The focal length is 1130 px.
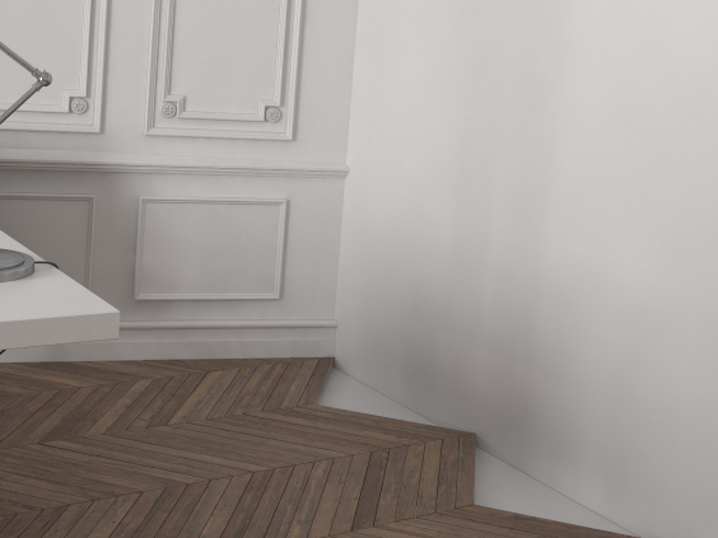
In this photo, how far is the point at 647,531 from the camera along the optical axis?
11.2ft

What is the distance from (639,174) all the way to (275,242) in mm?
1685

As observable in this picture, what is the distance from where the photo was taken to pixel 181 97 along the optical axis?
427 centimetres

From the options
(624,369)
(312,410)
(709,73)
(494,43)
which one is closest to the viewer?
(709,73)

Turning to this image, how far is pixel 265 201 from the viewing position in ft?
14.7

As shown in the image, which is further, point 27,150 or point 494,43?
point 27,150

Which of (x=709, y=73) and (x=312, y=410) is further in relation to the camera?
(x=312, y=410)

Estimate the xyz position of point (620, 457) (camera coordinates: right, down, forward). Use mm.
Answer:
(768, 546, 3472)

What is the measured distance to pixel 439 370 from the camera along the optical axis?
13.6 feet

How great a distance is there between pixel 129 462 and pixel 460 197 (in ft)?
4.70

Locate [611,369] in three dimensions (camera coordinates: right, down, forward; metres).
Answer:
(0.75, 0.29, 3.47)

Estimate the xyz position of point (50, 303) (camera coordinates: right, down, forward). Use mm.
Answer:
(-651, 73, 2374)

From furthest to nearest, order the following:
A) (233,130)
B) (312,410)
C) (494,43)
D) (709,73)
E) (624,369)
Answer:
(233,130)
(312,410)
(494,43)
(624,369)
(709,73)

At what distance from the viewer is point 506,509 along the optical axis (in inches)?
139

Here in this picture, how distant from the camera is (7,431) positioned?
3635 mm

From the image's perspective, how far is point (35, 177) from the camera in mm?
4168

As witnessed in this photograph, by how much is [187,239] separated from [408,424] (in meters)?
1.12

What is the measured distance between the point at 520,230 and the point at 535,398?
54 centimetres

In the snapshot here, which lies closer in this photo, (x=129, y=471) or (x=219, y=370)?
(x=129, y=471)

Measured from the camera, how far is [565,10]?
11.5 feet

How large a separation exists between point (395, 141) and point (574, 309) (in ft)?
3.49

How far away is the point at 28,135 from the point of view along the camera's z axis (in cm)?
412

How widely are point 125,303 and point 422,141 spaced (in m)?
1.32
